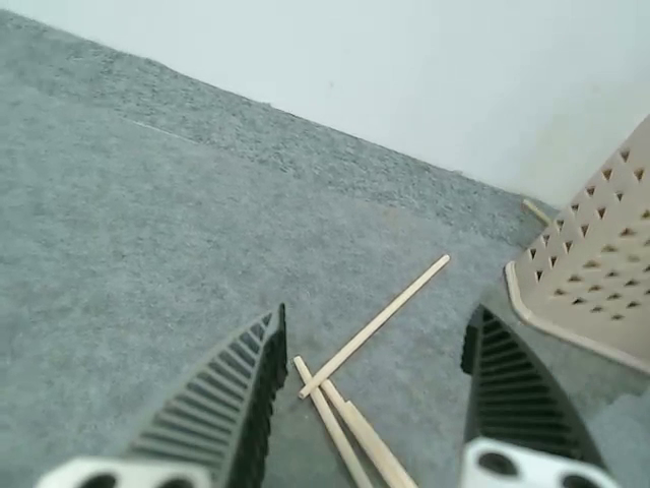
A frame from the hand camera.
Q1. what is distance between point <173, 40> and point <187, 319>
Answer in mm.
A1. 255 mm

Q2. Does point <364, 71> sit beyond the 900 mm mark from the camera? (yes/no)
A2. no

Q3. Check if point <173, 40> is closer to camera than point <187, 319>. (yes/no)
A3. no

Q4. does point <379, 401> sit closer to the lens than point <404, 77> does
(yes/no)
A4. yes

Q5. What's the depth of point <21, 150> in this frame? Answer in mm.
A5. 225 mm

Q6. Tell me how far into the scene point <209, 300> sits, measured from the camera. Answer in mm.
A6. 212 mm

